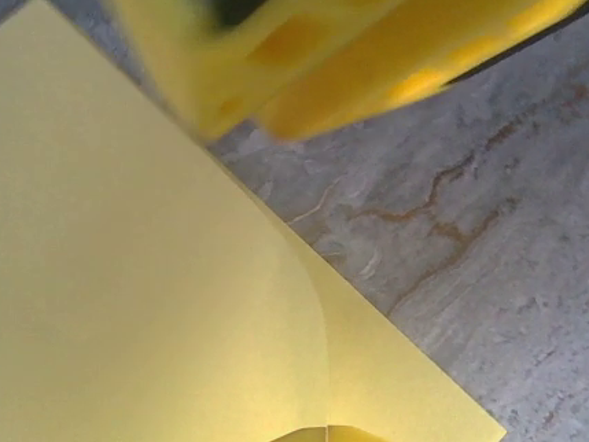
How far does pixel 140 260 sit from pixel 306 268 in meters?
0.05

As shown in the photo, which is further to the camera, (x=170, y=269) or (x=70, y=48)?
(x=70, y=48)

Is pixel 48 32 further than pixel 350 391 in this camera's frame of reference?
Yes

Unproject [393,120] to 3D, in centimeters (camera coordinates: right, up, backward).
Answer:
(2.7, 2.8, -14.9)

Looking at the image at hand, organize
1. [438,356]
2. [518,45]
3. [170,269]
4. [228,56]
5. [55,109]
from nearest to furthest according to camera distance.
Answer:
1. [228,56]
2. [518,45]
3. [438,356]
4. [170,269]
5. [55,109]

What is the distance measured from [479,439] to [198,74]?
0.10 m

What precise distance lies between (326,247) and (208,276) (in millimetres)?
32

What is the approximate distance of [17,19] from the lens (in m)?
0.19

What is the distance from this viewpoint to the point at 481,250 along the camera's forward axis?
0.13 meters

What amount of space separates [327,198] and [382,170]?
0.64 inches

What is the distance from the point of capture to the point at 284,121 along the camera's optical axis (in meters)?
0.11

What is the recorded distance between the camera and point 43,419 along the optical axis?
13.8 cm

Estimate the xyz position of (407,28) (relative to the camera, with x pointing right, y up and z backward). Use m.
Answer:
(0.018, 0.031, -0.089)

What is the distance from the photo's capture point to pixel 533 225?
0.13 m

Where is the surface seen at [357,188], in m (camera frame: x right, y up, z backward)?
(0.017, 0.008, -0.144)

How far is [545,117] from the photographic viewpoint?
0.14 m

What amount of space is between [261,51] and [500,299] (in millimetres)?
90

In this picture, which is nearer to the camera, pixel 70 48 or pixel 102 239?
pixel 102 239

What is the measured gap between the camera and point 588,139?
0.14 metres

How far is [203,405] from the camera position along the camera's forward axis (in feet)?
0.43

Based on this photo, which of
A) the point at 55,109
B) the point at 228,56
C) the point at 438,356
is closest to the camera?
the point at 228,56

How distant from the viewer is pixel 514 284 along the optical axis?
0.417ft

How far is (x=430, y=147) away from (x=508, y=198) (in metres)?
0.02
